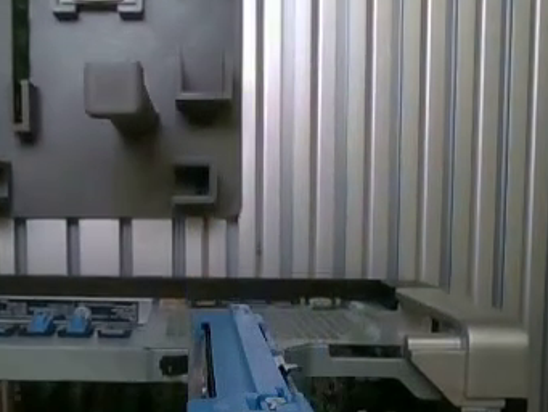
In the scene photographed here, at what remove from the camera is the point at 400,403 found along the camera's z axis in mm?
464

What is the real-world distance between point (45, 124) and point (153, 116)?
0.274 feet

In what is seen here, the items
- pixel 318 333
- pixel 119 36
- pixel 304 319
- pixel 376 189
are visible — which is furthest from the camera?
pixel 376 189

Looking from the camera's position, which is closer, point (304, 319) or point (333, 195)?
point (304, 319)

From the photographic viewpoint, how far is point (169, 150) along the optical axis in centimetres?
45.6

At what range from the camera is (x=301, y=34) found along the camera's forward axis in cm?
47.6

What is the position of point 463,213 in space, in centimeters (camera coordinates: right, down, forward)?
(13.7, 0.6, 48.9)

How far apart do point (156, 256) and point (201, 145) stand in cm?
8.6

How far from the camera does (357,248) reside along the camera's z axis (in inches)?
18.82

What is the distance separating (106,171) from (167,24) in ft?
0.367

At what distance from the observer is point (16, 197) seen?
43.9cm

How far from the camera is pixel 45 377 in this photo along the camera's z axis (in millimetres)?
286

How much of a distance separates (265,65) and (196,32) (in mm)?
55

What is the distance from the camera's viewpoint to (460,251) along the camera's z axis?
48.8cm

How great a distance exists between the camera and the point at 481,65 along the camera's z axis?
494 mm

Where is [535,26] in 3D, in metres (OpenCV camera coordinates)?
(0.188, -0.129, 0.500)

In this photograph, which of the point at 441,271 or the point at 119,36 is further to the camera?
the point at 441,271
